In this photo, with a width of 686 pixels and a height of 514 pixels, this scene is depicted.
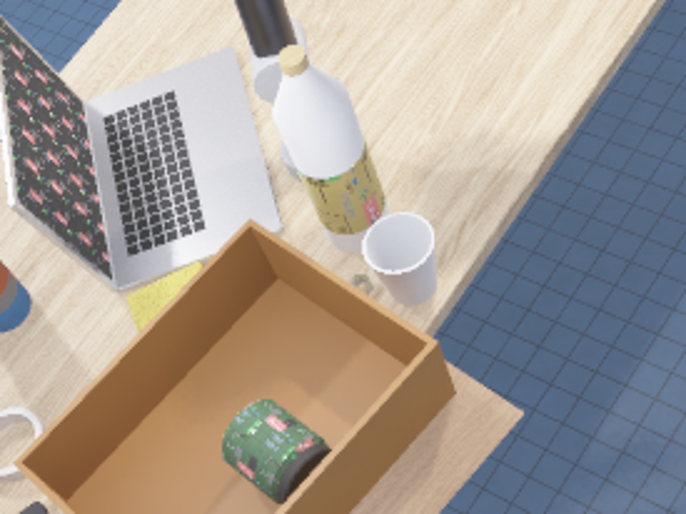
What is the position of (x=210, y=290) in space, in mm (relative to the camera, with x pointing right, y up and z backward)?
(-159, -41, -1430)

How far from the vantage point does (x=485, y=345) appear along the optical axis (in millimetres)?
2098

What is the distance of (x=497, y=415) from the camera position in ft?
4.405

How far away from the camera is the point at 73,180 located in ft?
5.232

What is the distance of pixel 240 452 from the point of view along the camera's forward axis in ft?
4.276

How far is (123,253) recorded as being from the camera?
1597mm

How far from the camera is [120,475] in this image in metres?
1.415

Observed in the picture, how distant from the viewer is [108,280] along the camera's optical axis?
1.552m

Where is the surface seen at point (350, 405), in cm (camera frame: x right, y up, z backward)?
(0.9, -17.5, -139.2)

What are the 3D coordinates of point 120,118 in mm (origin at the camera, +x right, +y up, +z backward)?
(-321, 199, -1737)

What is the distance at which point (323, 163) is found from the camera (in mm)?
1371

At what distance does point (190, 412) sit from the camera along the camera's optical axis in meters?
1.441
